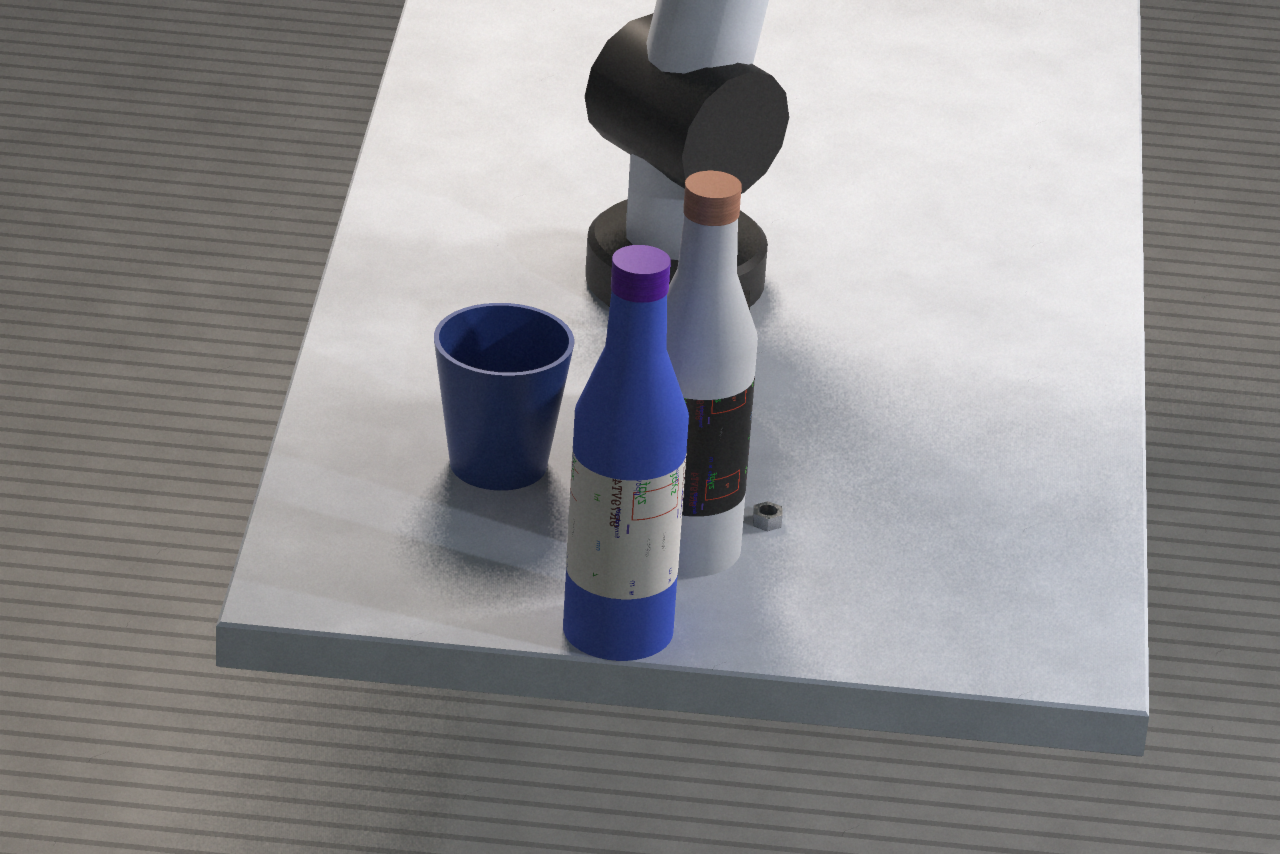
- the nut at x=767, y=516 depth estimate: 2.50 m
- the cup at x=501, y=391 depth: 2.47 m
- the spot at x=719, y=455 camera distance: 2.42 m
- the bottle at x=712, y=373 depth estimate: 2.39 m
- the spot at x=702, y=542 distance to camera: 2.44 m
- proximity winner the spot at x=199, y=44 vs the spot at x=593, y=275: the spot at x=593, y=275
